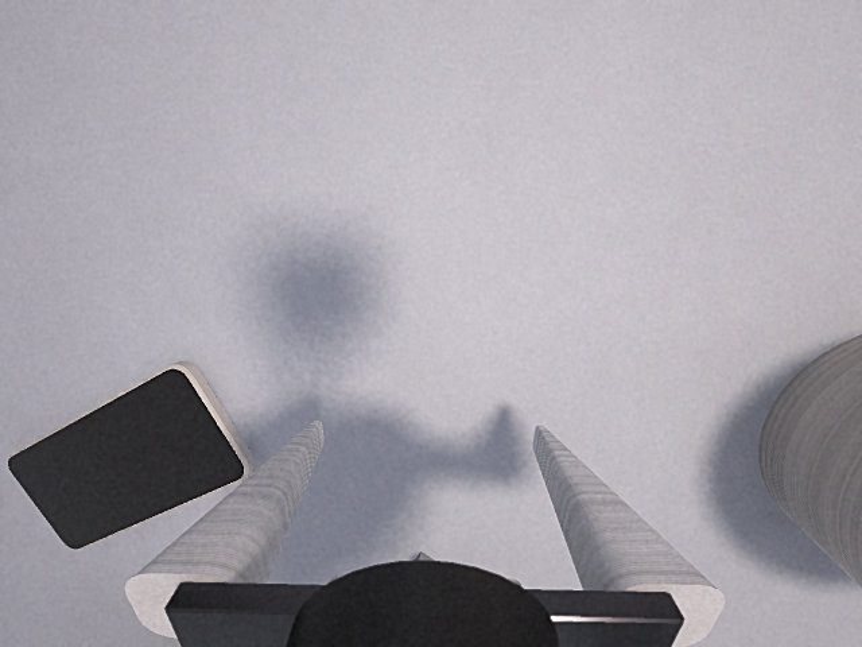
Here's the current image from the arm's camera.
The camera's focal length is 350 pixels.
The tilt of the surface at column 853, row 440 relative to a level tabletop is 87 deg.
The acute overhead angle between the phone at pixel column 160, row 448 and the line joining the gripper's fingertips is 29 deg.
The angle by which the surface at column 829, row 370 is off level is 86 deg.
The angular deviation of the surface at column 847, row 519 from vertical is 2 deg.
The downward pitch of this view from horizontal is 75 deg.
